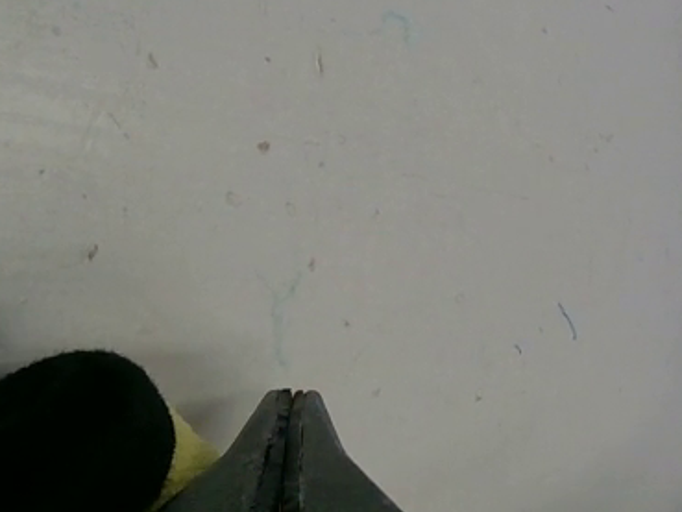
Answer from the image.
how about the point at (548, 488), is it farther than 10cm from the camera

Yes.

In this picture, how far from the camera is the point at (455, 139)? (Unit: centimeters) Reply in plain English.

23.0cm from the camera.

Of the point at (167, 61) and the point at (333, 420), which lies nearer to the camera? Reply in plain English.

The point at (167, 61) sits closer.

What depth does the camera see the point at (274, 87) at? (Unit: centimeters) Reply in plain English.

It's roughly 16.9cm from the lens.

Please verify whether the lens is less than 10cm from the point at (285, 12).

No.

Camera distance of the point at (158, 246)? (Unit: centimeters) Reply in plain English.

14.4cm, roughly.

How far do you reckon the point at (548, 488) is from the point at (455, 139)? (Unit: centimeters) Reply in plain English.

Looks like 14.9cm.

